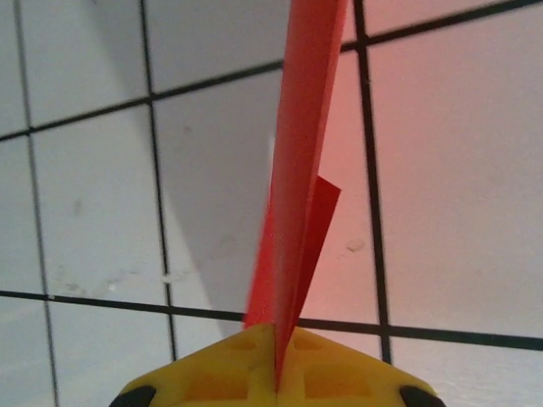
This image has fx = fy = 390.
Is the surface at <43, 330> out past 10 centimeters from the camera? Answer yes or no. yes
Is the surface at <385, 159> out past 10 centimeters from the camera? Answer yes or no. yes
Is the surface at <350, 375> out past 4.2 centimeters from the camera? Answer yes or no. yes
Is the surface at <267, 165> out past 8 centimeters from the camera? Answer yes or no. yes
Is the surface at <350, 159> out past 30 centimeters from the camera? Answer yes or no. no
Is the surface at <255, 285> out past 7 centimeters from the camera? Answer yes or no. yes
